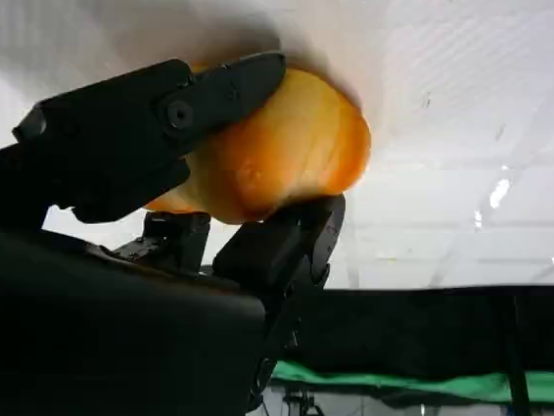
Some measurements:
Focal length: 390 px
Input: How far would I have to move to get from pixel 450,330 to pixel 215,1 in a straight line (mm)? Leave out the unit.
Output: 635
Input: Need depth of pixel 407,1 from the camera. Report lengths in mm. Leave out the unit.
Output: 114
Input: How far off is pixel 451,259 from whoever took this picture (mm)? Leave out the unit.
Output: 341
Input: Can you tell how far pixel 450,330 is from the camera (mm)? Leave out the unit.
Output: 616
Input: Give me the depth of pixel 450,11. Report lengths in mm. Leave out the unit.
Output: 116
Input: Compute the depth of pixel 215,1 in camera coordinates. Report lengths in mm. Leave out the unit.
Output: 119
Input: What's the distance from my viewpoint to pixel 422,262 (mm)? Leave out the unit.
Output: 356
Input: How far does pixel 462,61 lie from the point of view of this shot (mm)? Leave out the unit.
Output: 133
